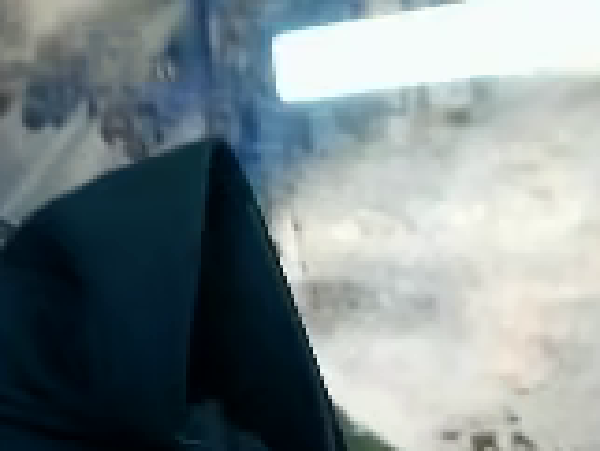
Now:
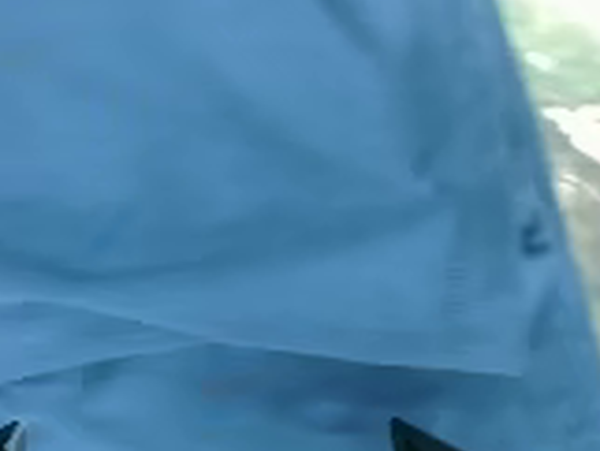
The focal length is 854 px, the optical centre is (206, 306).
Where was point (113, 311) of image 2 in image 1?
out of view
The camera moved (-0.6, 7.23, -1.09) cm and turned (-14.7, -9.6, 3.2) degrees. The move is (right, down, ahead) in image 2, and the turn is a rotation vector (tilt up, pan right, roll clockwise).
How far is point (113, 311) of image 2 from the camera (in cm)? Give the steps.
In image 1: out of view, so can't triangulate
Depth by eye ≈ 31.9 cm
